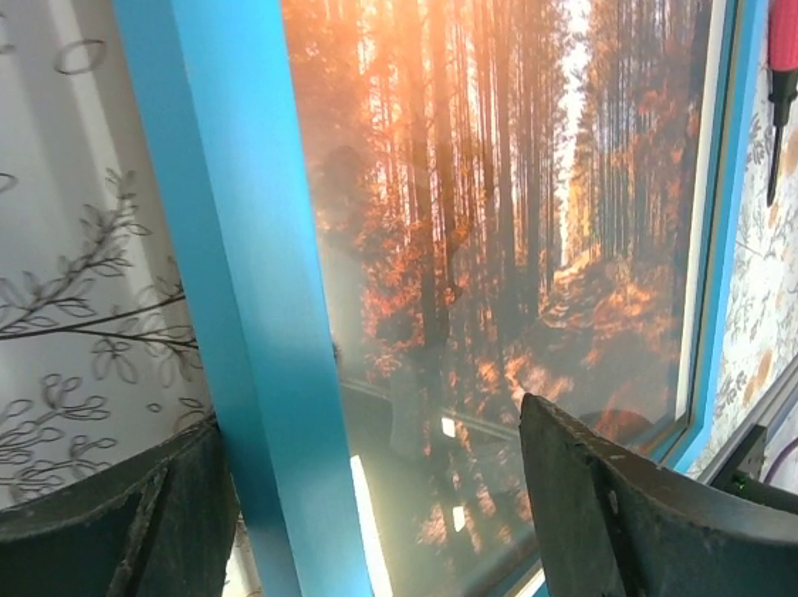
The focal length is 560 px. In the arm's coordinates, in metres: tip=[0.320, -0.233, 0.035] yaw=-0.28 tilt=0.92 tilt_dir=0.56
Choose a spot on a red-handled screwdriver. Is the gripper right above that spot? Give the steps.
Red-handled screwdriver: at (785, 63)
Where the gripper would land: (335, 395)
Offset right in the image ~ 0.353 m
Offset up in the image ~ 0.147 m
Image right, in the arm's axes = (cos(yaw), sin(yaw)) = (cos(-0.28), sin(-0.28)) = (0.961, -0.276)
Image up, in the arm's axes = (-sin(yaw), cos(yaw)) = (0.276, 0.961)
Move = offset right * image right + offset up * image up = 0.353 * (0.961, -0.276) + 0.147 * (0.276, 0.961) = (0.380, 0.044) m
New position = tip + move = (0.320, -0.233) + (0.380, 0.044) = (0.700, -0.189) m
Length of the move = sqrt(0.380**2 + 0.044**2) = 0.383 m
Lined up (within 0.02 m)? 0.383 >= 0.02, so no
